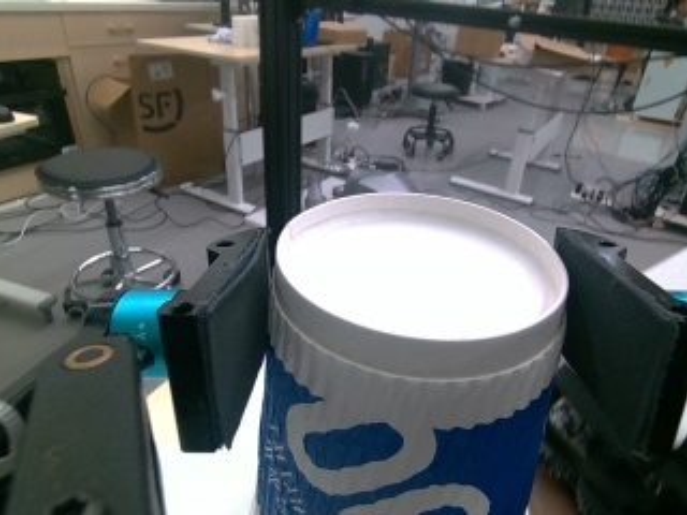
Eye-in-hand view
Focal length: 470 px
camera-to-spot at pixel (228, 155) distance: 2.19 m.
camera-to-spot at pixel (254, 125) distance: 2.32 m.
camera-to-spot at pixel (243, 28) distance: 2.06 m.
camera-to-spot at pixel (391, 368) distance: 0.07 m.
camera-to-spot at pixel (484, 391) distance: 0.07 m.
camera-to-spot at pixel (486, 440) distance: 0.08 m.
